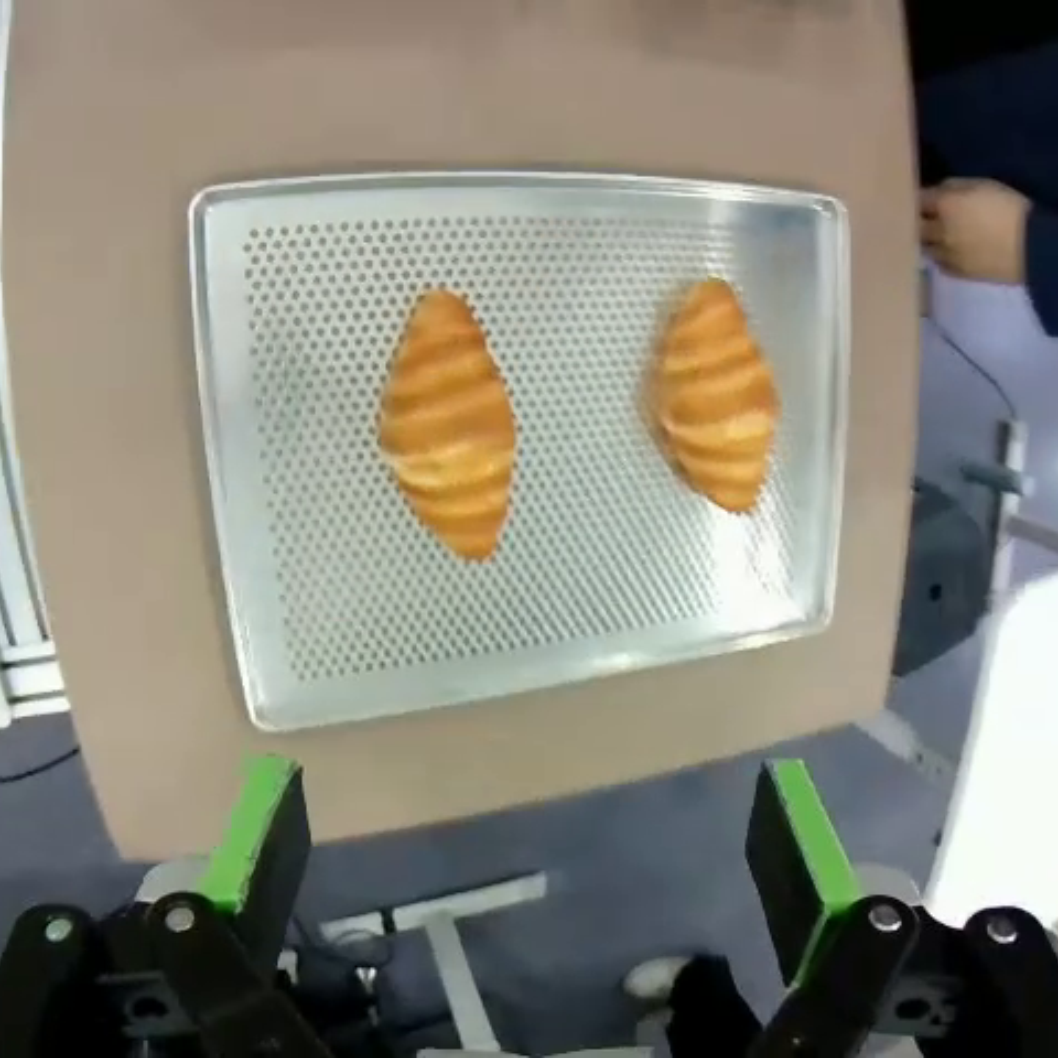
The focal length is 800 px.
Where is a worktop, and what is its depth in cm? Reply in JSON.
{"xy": [444, 89], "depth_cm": 39.3}
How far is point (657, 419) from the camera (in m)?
0.486
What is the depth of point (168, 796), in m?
0.457
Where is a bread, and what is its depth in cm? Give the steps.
Pixel: (448, 419)
Edge pixels: (447, 292), (447, 547)
Span in the image = 547 - 292 = 255 px
Actual span ≈ 13.9 cm
Distance = focal length · actual span / span in the image = 800 · 13.9 / 255 = 43.6 cm
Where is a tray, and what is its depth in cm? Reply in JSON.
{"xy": [554, 642], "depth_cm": 50.5}
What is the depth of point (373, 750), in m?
0.491
